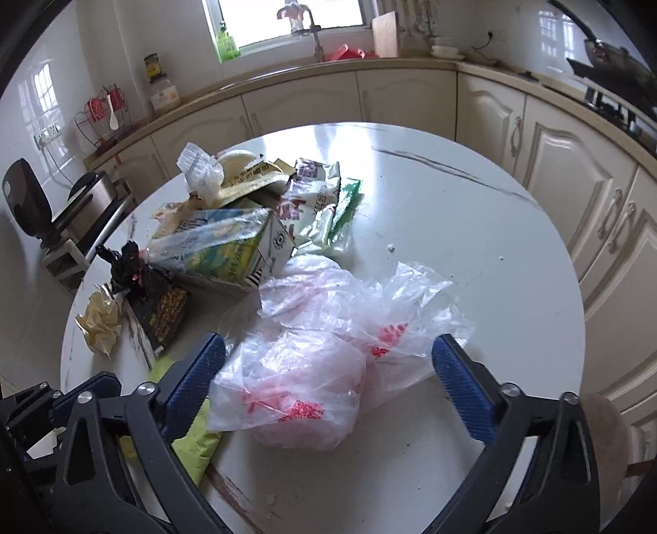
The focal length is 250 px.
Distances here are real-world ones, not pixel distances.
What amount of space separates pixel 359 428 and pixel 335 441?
0.023 m

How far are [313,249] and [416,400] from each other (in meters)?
0.104

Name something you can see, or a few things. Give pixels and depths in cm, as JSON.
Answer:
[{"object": "bag", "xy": [328, 349], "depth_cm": 8.9}, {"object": "table", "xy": [472, 230], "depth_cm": 16.2}]

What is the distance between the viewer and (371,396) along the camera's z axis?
99 millimetres

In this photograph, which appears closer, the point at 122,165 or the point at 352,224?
the point at 352,224

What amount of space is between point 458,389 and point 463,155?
0.862 feet

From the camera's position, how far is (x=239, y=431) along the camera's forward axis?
101 mm

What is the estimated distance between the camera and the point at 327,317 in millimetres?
102

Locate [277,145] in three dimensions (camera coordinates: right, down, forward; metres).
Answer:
(-0.070, -0.176, 0.338)

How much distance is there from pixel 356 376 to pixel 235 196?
188 mm

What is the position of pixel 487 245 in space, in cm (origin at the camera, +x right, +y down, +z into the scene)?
(11.2, -1.4, 15.0)

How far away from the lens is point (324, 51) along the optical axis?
34.60 inches

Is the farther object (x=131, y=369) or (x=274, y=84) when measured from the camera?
(x=274, y=84)

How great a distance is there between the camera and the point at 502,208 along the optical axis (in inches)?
6.79

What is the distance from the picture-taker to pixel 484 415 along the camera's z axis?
5.7 cm

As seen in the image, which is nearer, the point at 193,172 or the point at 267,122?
the point at 193,172

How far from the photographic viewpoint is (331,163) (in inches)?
10.33

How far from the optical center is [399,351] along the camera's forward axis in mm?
98
